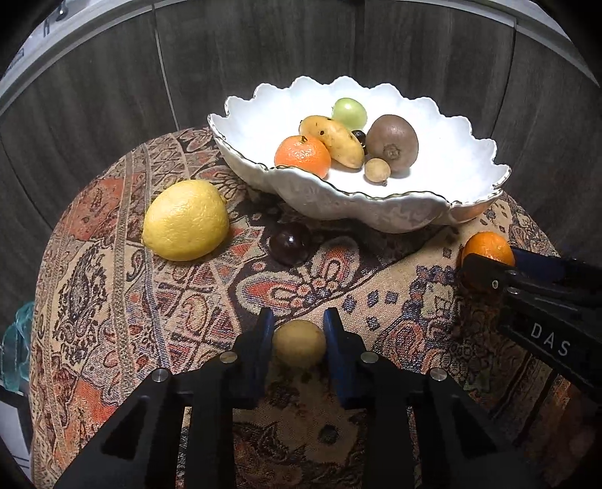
Select the object that is smaller in real life: the dark cherry-like fruit at (289, 245) or the lemon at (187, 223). the dark cherry-like fruit
Imagine the robot picked up the white scalloped bowl at (454, 179) and placed it at the lemon. Would it have moved the object closer to the camera or farther from the camera? closer
If the small tan round fruit at (300, 343) marks the destination, how far should the white scalloped bowl at (454, 179) travel left/right, up/down and forward/back as the camera sees it? 16.0 centimeters to the left, 11.9 centimeters down, 8.8 centimeters back
Is the lemon located up or down from the patterned cloth at (117, 313), as seen in the picture? up
Taking the patterned cloth at (117, 313) as the fixed target, in which direction, right or left, must the dark cherry-like fruit at (289, 245) travel within the frame? left
